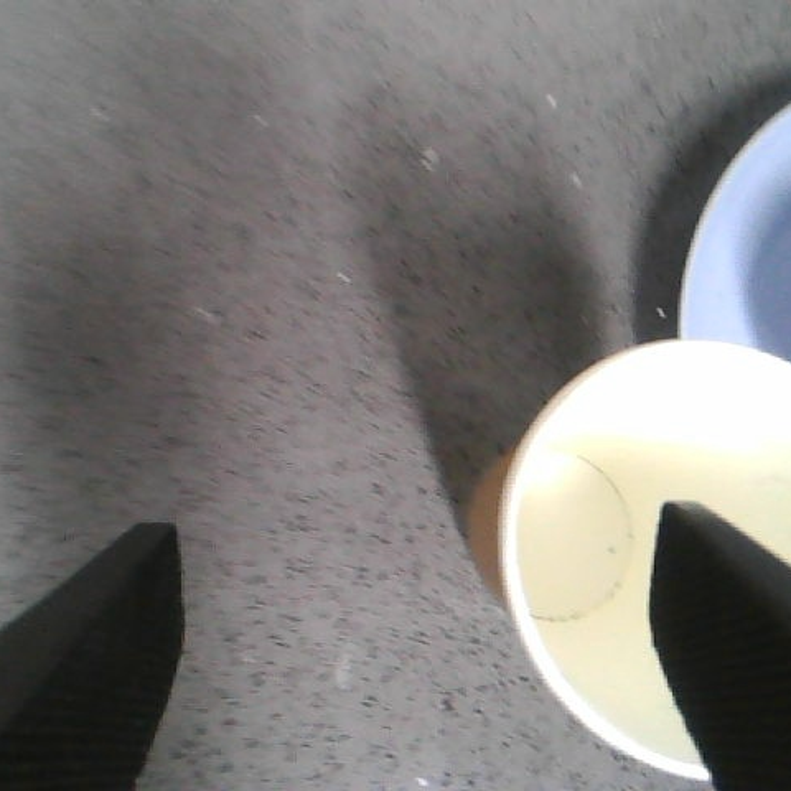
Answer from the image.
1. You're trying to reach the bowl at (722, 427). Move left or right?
Right, no doubt.
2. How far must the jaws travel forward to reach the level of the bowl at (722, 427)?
Approximately 88 millimetres.
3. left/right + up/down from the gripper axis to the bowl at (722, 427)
You'd move 82 millimetres right and 22 millimetres down.
